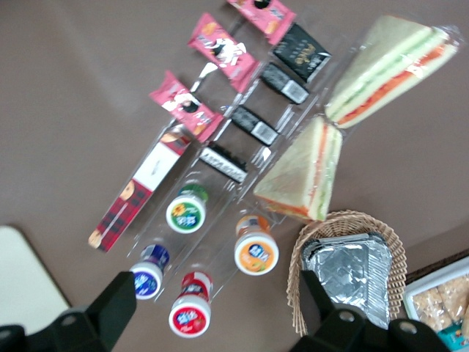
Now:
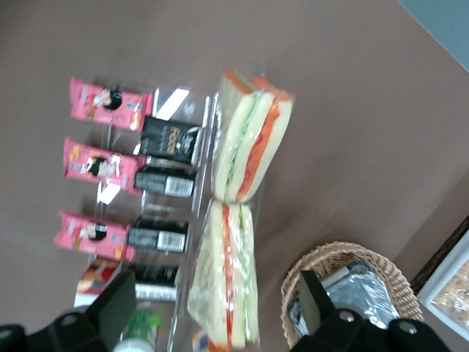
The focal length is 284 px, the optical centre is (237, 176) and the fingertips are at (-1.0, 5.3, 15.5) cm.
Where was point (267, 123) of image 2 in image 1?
[420, 61]
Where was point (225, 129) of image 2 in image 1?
[380, 53]
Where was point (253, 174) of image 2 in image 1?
[370, 105]
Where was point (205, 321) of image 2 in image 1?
[283, 195]
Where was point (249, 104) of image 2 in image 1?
[423, 36]
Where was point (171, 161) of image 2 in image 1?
[292, 71]
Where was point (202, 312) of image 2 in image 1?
[280, 189]
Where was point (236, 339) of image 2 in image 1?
[311, 213]
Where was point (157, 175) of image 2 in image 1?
[283, 73]
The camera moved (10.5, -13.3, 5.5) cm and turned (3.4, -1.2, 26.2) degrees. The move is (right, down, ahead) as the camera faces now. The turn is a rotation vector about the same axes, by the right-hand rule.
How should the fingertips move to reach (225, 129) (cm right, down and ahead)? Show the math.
Match in image 1: (380, 53)
Lens distortion: small
Without the rotation = (380, 53) rotated by (-3.4, 1.2, -26.2) degrees = (319, 21)
Disparity in y = 21 - 129 = -108 px
Pixels from centre = 21 - 176 = -155 px
Depth = (focal length × move down - pixels from centre × move ahead) / disparity = (284 × (-13.3) - (-155) × 5.5) / (-108) = (-3777.2 - (-852.5)) / (-108) = -2924.7 / (-108) = 27.1 cm
Right of the camera = (x - centre x) × depth / focal length = (225 - 237) × 27.1 / 284 = -1.1 cm
Down from the camera = (y - centre y) × depth / focal length = (129 - 176) × 27.1 / 284 = -4.5 cm
Offset = (right, down, depth) - fingertips = (-1.1, -4.5, 27.1) - (-1.0, 5.3, 15.5) = (-0.1, -9.8, 11.6) cm
Between the fingers? no
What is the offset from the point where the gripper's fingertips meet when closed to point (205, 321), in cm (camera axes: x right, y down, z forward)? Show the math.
Match in image 1: (283, 195)
Lens distortion: small
Without the rotation = (283, 195) rotated by (-3.4, 1.2, -26.2) degrees = (297, 188)
Disparity in y = 188 - 321 = -133 px
Pixels from centre = 188 - 176 = 12 px
Depth = (focal length × move down - pixels from centre × move ahead) / disparity = (284 × (-13.3) - 12 × 5.5) / (-133) = (-3777.2 - 66) / (-133) = -3843.2 / (-133) = 28.9 cm
Right of the camera ≈ -3.3 cm
Down from the camera ≈ 14.9 cm
Offset = (right, down, depth) - fingertips = (-3.3, 14.9, 28.9) - (-1.0, 5.3, 15.5) = (-2.3, 9.6, 13.4) cm
Between the fingers? no
